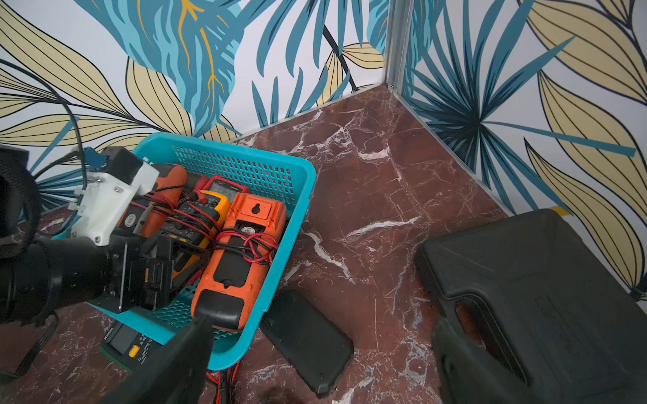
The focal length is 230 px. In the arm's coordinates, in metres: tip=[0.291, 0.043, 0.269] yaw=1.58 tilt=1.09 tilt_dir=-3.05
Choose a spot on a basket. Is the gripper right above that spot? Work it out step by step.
Basket: pixel (245, 168)
Where the gripper would land: (345, 358)
Gap right in the image ~ -0.158 m
Gap up in the image ~ 0.259 m
Image right, in the arm's axes = (cos(yaw), sin(yaw)) = (cos(1.58), sin(1.58)) = (-0.009, 1.000)
Image up, in the arm's axes = (-sin(yaw), cos(yaw)) = (-1.000, -0.009)
Move = gap right * image right + gap up * image up = -0.158 * (-0.009, 1.000) + 0.259 * (-1.000, -0.009) = (-0.258, -0.160) m
New position = tip + move = (0.291, 0.043) + (-0.258, -0.160) = (0.033, -0.117) m
Length of the move = sqrt((-0.258)**2 + (-0.160)**2) = 0.304 m
Lined up (within 0.02 m)? 0.304 >= 0.02, so no
